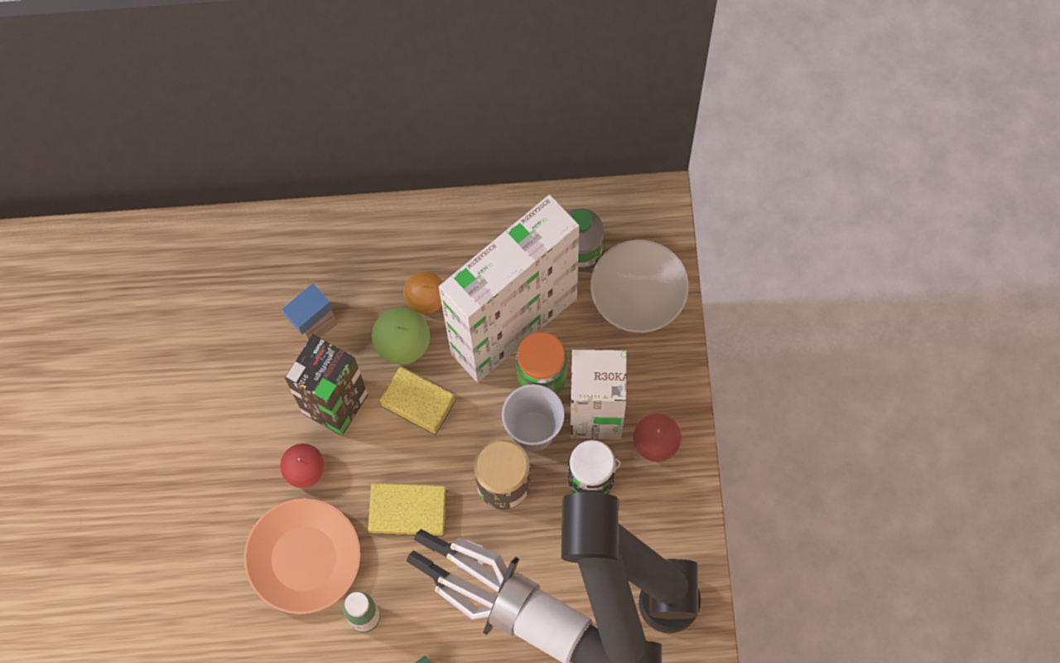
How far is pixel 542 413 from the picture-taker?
2663mm

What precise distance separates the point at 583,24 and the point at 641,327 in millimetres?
484

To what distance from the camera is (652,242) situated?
2710 mm

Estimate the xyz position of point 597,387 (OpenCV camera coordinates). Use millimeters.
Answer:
(87, 72, 2473)

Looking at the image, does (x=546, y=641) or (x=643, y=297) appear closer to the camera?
(x=546, y=641)

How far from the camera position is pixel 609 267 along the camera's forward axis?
271.7 cm

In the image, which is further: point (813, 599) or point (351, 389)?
point (813, 599)

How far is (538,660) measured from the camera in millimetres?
2568

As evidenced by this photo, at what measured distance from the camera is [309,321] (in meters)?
2.639

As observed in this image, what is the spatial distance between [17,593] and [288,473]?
40.5 centimetres

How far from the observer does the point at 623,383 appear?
2475mm

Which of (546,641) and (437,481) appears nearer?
(546,641)

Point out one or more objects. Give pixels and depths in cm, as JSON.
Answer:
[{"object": "box", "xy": [598, 394], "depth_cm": 247.1}, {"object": "bowl", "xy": [639, 286], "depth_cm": 271.9}]

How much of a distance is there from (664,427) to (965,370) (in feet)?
3.670

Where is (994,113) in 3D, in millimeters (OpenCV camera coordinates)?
(894, -419, 3680)

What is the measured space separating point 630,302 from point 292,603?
2.071ft

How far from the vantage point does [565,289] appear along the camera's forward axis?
2.633 metres

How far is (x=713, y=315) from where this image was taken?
3567 mm
